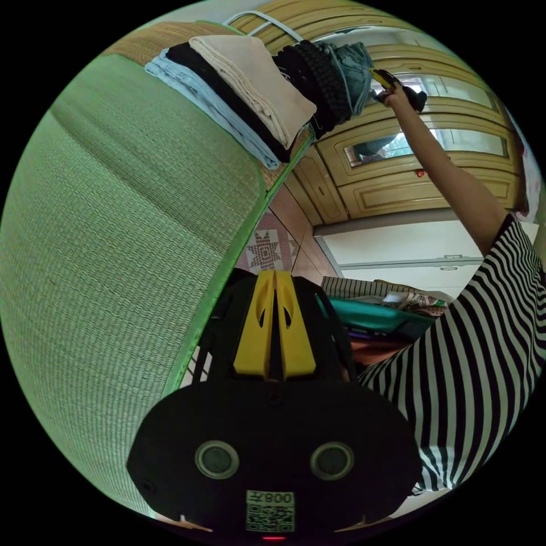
Query: Between point (264, 407) and point (296, 357), what's closest to the camera?
Result: point (264, 407)
Query: Can you tell how far point (361, 392) is from the camera? I need it in metres. Just the number.
Result: 0.046
Query: how far between point (337, 410) and point (229, 386)
I need it in metres. Just the number.
Result: 0.041
Query: Tell me the distance from the viewpoint to point (248, 348). I need it in metres. Just the number.
Result: 0.069
Query: Please report the distance between the lens and point (286, 388). I need it in metres. Just the number.
Result: 0.050
Query: What's the depth to point (337, 410)? I need it in metres. Just the number.
Result: 0.042
Query: What is the depth value of point (229, 386)? I need it in metres. Just the number.
Result: 0.050
